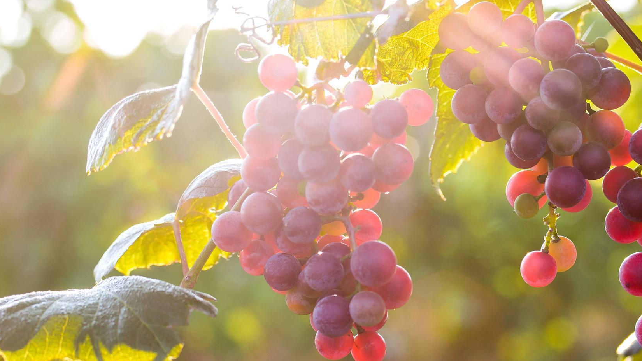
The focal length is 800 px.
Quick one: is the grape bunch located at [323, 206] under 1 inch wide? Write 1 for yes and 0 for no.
0

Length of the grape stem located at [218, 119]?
1.5 inches

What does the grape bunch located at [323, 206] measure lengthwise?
4.7 inches

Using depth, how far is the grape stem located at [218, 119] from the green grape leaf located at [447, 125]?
4.2 inches

